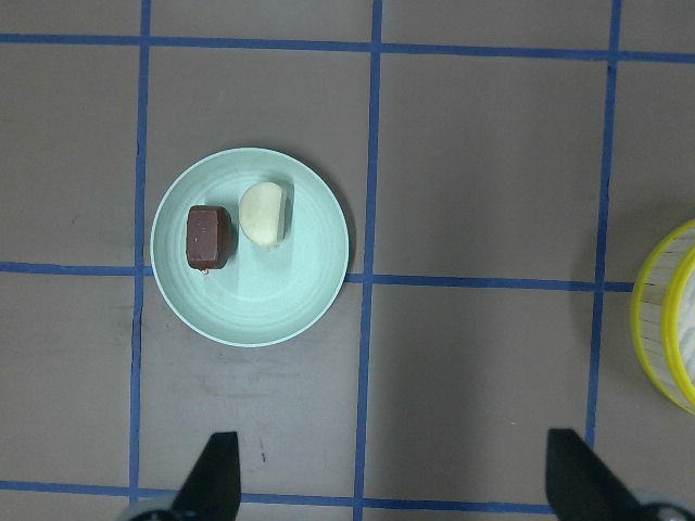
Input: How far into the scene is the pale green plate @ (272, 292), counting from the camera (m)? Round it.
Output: 0.53 meters
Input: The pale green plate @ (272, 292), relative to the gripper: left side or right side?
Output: Left
